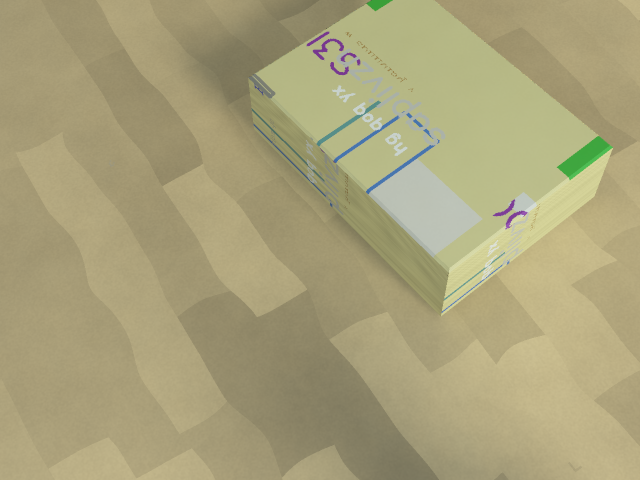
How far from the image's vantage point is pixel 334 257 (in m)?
0.313

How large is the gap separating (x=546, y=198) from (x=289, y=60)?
90mm

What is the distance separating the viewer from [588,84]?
1.137 ft

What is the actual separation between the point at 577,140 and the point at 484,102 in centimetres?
3.0

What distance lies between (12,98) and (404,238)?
0.486 feet

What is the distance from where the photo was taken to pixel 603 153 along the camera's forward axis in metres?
0.299

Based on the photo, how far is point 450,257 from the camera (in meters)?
0.281

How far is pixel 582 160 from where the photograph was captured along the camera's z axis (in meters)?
0.297

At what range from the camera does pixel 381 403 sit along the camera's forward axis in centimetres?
28.9

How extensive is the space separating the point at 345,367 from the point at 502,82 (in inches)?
3.89

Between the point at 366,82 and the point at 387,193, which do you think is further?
the point at 366,82

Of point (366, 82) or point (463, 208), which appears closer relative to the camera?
point (463, 208)

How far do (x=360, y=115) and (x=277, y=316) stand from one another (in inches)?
2.55

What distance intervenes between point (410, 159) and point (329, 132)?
0.026 meters

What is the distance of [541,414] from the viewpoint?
286mm

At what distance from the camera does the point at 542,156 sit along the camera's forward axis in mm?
298

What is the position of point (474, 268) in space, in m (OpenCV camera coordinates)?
(0.044, 0.008, 0.291)

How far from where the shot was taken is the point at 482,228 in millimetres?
285

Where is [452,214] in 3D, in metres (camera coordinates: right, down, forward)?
(0.037, -0.007, 0.288)

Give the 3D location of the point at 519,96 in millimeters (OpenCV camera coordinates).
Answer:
(60, -43, 309)
